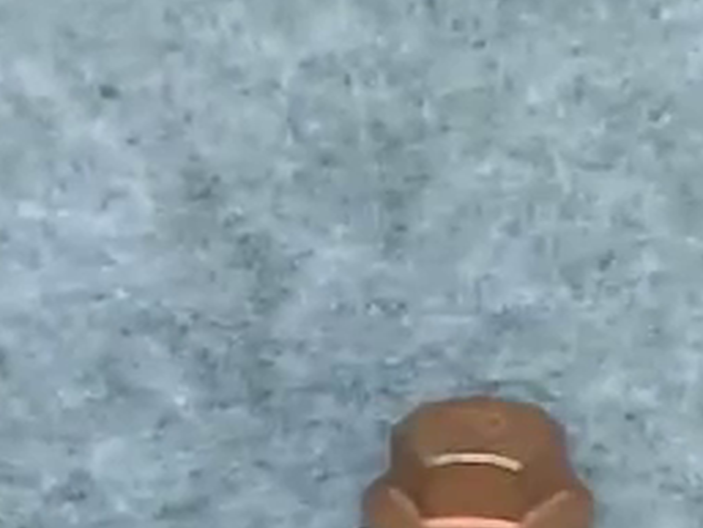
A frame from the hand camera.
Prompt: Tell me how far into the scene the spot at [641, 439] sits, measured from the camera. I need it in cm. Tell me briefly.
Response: 10.6 cm.

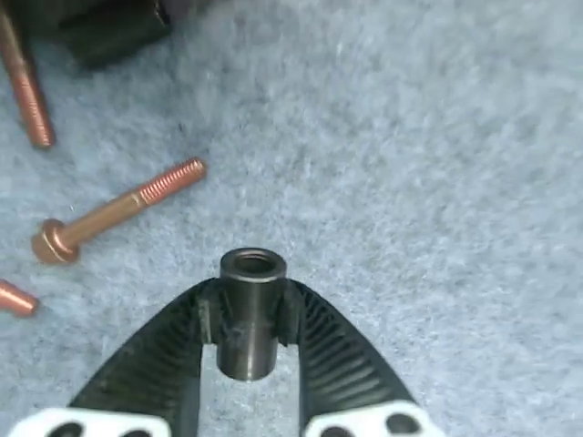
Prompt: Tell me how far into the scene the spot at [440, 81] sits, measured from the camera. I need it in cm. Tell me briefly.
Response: 16.3 cm.

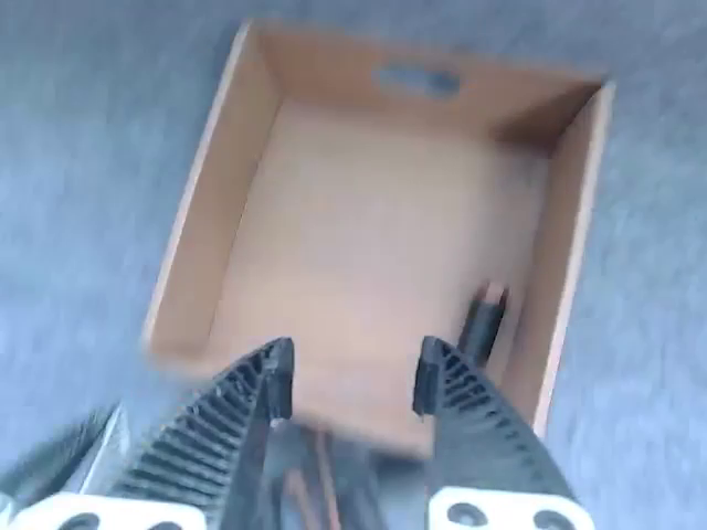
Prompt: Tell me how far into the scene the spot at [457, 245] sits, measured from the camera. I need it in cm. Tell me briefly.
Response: 30.7 cm.

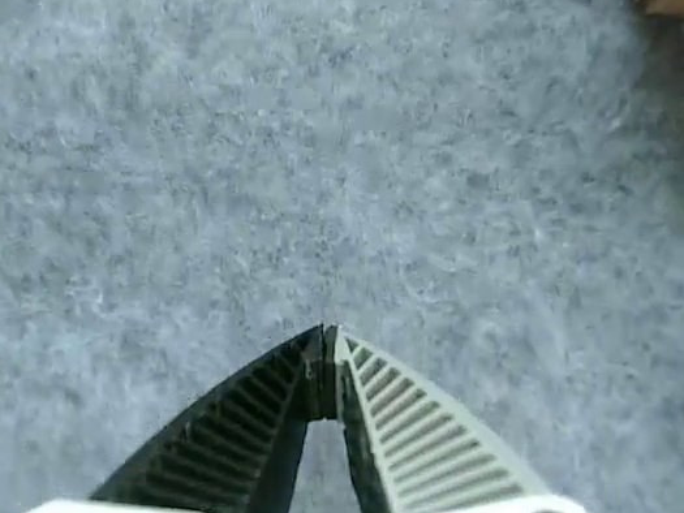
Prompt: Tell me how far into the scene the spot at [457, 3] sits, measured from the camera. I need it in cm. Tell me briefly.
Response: 13.0 cm.

